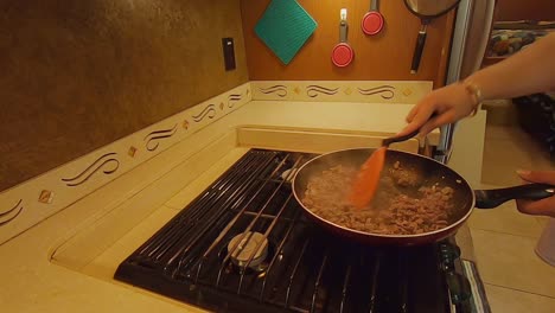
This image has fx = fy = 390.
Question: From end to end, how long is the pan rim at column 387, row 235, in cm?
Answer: Probably 26.0 cm.

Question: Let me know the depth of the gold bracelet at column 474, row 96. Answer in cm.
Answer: Its depth is about 59.0 cm.

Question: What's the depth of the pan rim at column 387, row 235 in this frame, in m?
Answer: It's roughly 0.541 m from the lens.

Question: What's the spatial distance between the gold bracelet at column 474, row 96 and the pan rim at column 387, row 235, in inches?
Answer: Best guess: 10.1 in.

